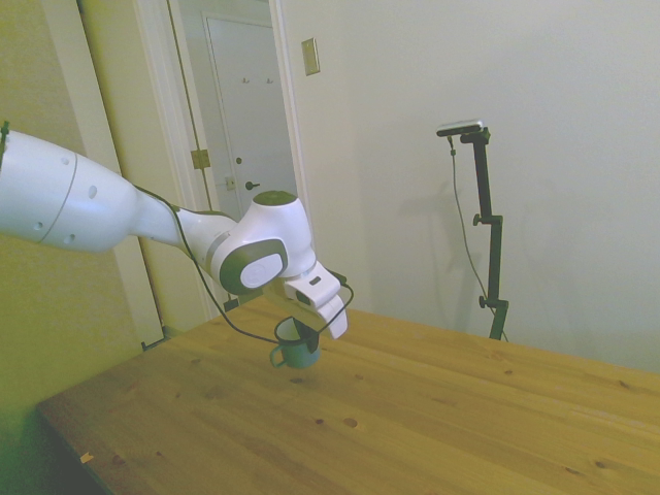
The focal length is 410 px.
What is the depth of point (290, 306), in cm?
76.0
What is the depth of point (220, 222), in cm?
66.1
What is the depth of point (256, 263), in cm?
59.6
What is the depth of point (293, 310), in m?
0.759
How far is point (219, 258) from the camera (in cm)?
59.4
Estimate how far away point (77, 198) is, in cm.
42.6
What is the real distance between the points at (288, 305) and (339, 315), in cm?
12.2
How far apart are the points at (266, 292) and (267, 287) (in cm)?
2.0
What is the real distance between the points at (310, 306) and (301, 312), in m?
0.064
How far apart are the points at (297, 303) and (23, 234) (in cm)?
42.6
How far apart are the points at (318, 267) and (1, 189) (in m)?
0.441
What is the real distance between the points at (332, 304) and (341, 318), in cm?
3.2
